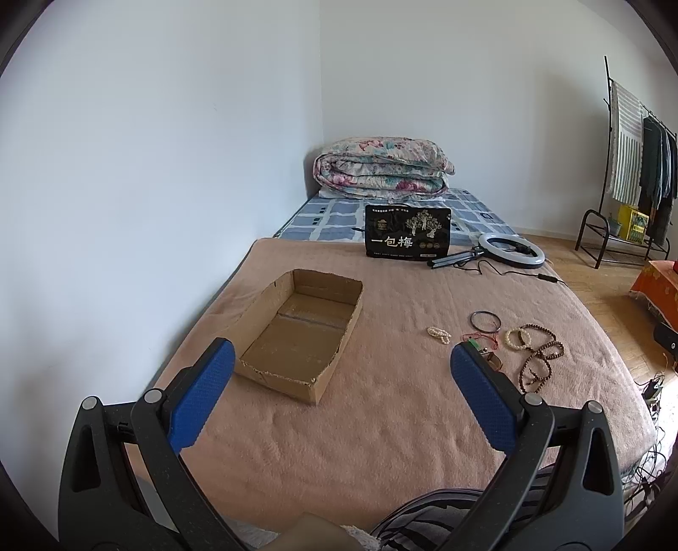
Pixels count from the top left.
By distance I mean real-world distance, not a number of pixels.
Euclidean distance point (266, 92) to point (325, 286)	28 in.
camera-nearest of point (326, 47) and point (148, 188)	Point (148, 188).
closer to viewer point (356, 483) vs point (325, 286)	Point (356, 483).
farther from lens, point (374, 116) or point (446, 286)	Point (374, 116).
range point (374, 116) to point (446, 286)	56 in.
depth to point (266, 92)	29 in.
